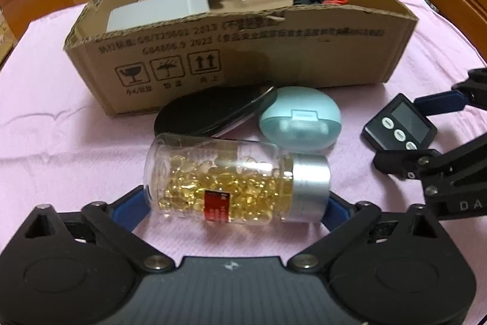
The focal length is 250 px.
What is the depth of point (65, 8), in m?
0.318
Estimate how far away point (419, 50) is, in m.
0.232
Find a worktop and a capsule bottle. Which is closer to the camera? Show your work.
Worktop: pixel (49, 138), depth ≈ 17.7 cm
Capsule bottle: pixel (234, 182), depth ≈ 11.3 cm
Comparison: 11.3 < 17.7
Closer: capsule bottle
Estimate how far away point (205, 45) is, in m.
0.143
